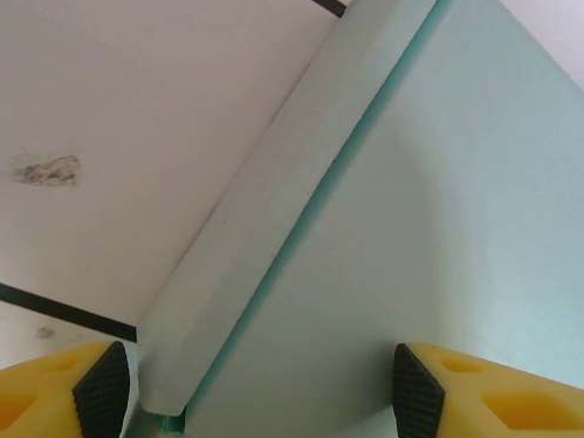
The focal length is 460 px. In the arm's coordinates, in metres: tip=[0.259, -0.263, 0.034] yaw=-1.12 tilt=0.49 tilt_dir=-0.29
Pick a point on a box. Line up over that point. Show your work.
Box: pixel (441, 204)
Spot straight below the gripper: (258, 363)
Offset right in the picture ≈ 0.037 m
Offset up in the picture ≈ 0.032 m
Picture right, in the arm's axes = (cos(yaw), sin(yaw)) = (cos(-1.12), sin(-1.12)) = (0.436, -0.900)
Picture up, in the arm's axes = (-sin(yaw), cos(yaw)) = (0.900, 0.436)
Move = offset right * picture right + offset up * picture up = 0.037 * (0.436, -0.900) + 0.032 * (0.900, 0.436) = (0.045, -0.019) m
New position = tip + move = (0.259, -0.263) + (0.045, -0.019) = (0.304, -0.282) m
Length of the move = sqrt(0.045^2 + (-0.019)^2) = 0.049 m
Lined up before the move (within 0.02 m)? 0.049 >= 0.02, so no
